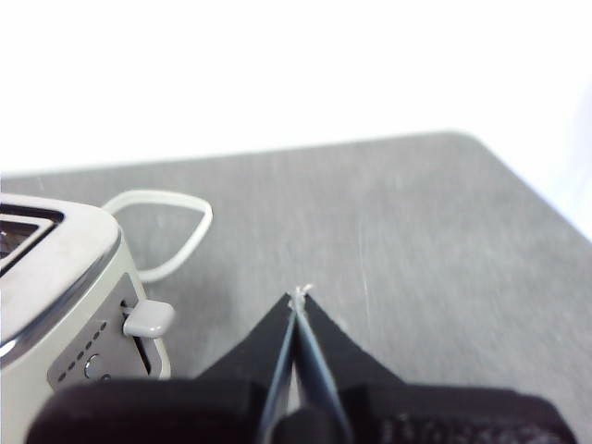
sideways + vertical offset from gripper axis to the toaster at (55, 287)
left 0.138 m, down 0.046 m
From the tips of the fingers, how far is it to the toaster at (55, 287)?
around 0.170 m
